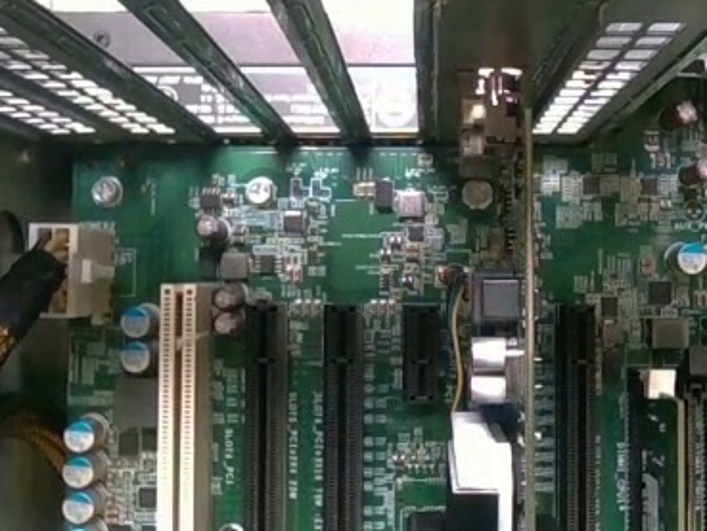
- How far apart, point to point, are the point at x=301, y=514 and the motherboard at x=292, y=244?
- 72 mm or so.
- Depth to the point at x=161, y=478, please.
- 195 mm.
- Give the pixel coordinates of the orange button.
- I can't see the orange button here.
